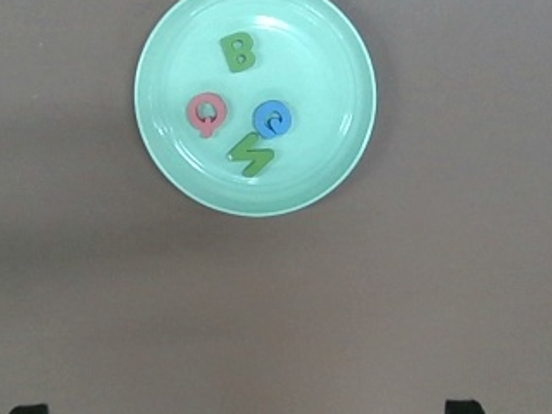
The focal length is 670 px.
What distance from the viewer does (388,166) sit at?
0.582 meters

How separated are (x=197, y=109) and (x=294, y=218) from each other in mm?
128

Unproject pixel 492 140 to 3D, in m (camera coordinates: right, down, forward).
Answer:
(0.188, -0.058, 0.572)

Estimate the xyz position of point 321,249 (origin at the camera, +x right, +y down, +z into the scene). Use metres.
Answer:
(0.041, 0.038, 0.606)

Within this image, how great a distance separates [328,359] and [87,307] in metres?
0.231

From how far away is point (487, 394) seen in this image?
0.642 meters

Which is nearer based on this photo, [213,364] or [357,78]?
[357,78]

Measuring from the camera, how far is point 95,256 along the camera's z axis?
61.6 centimetres

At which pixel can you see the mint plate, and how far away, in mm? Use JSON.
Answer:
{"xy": [168, 144], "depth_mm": 568}

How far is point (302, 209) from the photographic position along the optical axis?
59.6cm

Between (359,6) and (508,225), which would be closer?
(359,6)

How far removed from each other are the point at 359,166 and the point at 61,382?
13.88 inches

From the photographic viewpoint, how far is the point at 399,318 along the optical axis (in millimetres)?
623

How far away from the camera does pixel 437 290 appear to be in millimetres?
613

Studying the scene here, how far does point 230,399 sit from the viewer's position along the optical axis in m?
0.652

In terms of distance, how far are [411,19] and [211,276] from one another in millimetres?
288

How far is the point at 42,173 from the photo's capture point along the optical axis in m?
0.595

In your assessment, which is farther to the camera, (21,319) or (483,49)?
(21,319)
